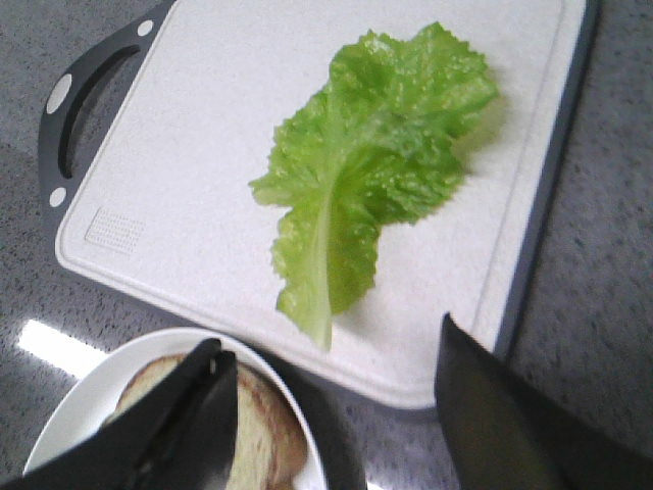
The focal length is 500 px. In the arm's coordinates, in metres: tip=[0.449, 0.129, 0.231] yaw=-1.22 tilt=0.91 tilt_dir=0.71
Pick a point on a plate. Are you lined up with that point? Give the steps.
Plate: at (78, 418)
Spot straight below the gripper: (444, 420)
Offset right in the image: about -0.196 m
Offset up in the image: about 0.013 m
Image right, in the arm's axes = (cos(yaw), sin(yaw)) = (cos(-1.22), sin(-1.22)) = (0.344, -0.939)
Image up, in the arm's axes = (-sin(yaw), cos(yaw)) = (0.939, 0.344)
Move = offset right * image right + offset up * image up = -0.196 * (0.344, -0.939) + 0.013 * (0.939, 0.344) = (-0.055, 0.189) m
Target = tip + move = (0.449, 0.129) + (-0.055, 0.189) = (0.394, 0.318) m
Length of the move = sqrt((-0.055)^2 + 0.189^2) = 0.197 m
Lined up (within 0.02 m)? 0.197 >= 0.02, so no
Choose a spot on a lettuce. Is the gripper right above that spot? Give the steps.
Lettuce: at (363, 160)
Spot straight below the gripper: (444, 420)
Offset right in the image: about -0.019 m
Offset up in the image: about 0.117 m
Image right, in the arm's axes = (cos(yaw), sin(yaw)) = (cos(-1.22), sin(-1.22)) = (0.344, -0.939)
Image up, in the arm's axes = (-sin(yaw), cos(yaw)) = (0.939, 0.344)
Move = offset right * image right + offset up * image up = -0.019 * (0.344, -0.939) + 0.117 * (0.939, 0.344) = (0.103, 0.058) m
Target = tip + move = (0.449, 0.129) + (0.103, 0.058) = (0.552, 0.187) m
Length of the move = sqrt(0.103^2 + 0.058^2) = 0.118 m
Lined up (within 0.02 m)? 0.118 >= 0.02, so no
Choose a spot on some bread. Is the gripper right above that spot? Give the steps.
Bread: at (270, 441)
Spot straight below the gripper: (444, 420)
Offset right in the image: about -0.070 m
Offset up in the image: about -0.005 m
Image right, in the arm's axes = (cos(yaw), sin(yaw)) = (cos(-1.22), sin(-1.22)) = (0.344, -0.939)
Image up, in the arm's axes = (-sin(yaw), cos(yaw)) = (0.939, 0.344)
Move = offset right * image right + offset up * image up = -0.070 * (0.344, -0.939) + (-0.005) * (0.939, 0.344) = (-0.029, 0.064) m
Target = tip + move = (0.449, 0.129) + (-0.029, 0.064) = (0.420, 0.193) m
Length of the move = sqrt((-0.029)^2 + 0.064^2) = 0.070 m
Lined up (within 0.02 m)? 0.070 >= 0.02, so no
